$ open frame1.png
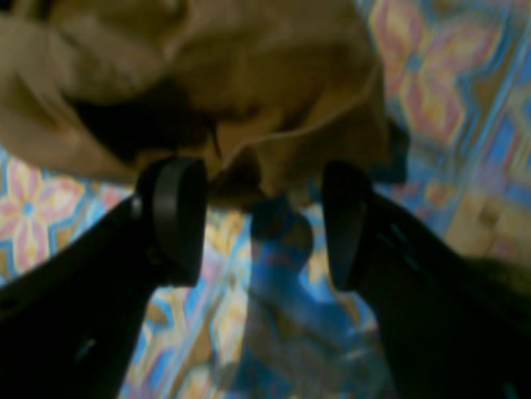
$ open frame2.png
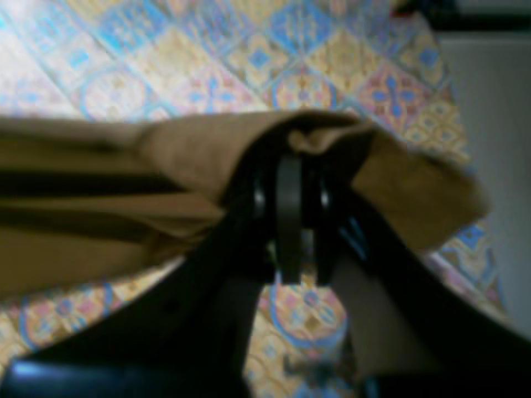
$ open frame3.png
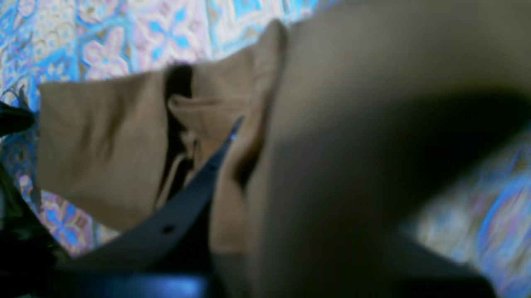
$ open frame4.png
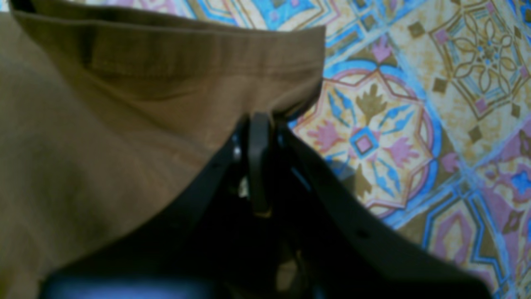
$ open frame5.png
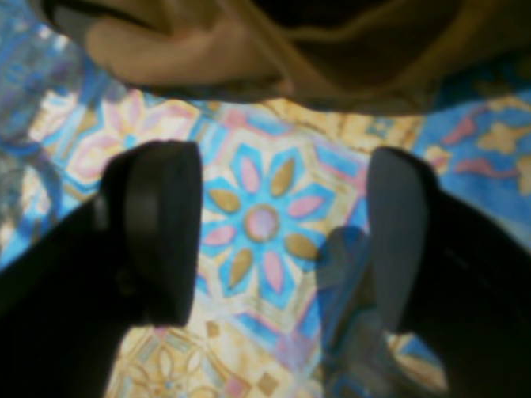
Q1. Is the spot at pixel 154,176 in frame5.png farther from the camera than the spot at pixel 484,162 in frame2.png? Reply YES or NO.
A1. NO.

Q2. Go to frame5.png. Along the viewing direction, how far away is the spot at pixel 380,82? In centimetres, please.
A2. 16.9 centimetres.

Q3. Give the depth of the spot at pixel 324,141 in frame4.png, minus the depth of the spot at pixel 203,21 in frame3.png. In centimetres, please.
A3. -10.6 centimetres.

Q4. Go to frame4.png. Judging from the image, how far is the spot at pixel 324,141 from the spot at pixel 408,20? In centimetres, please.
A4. 8.1 centimetres.

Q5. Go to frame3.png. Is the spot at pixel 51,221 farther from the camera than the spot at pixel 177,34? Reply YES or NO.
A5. YES.

